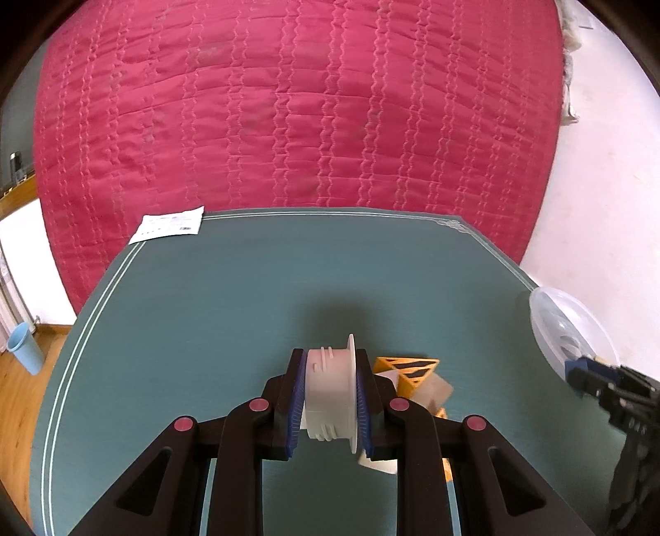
A string stretched from pixel (x=418, y=130) to pixel (x=267, y=342) would measure 572mm.
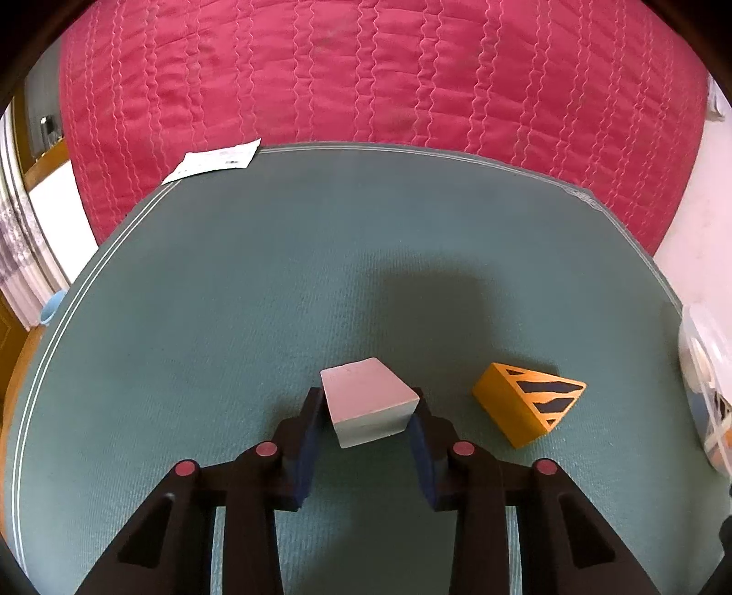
A string stretched from pixel (x=195, y=251) to pixel (x=597, y=372) would measure 323mm.
